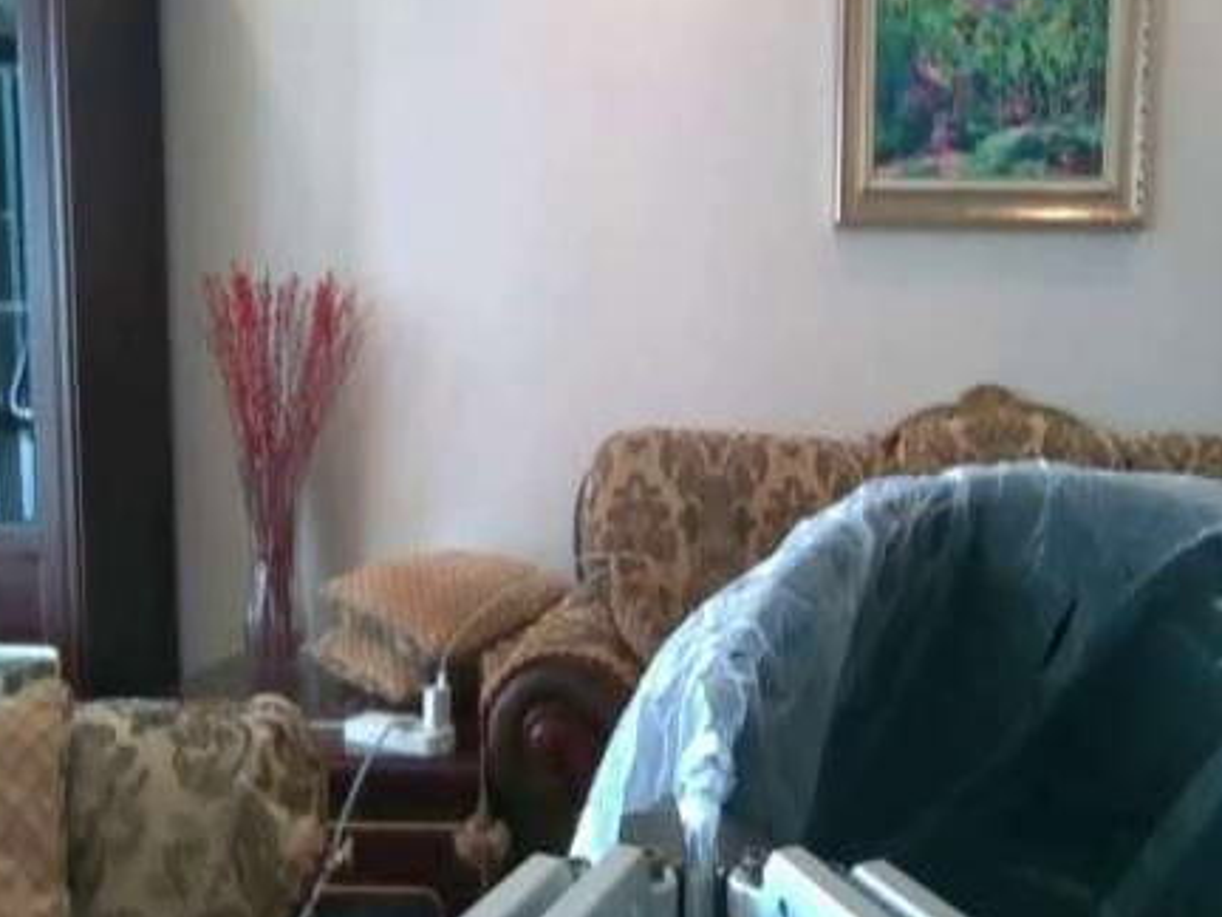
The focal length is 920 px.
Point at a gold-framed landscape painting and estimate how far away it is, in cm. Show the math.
Position in the image: (997, 52)
Endpoints: (843, 51), (1151, 56)
Span in the image = √((1151 - 843)² + (56 - 51)²) = 308 px
Actual span ≈ 81.1 cm
Distance from the camera = focal length × actual span / span in the image = 920 × 81.1 / 308 = 242.2 cm
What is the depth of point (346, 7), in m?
2.474
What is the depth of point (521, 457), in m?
2.503
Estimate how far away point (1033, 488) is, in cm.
27.5
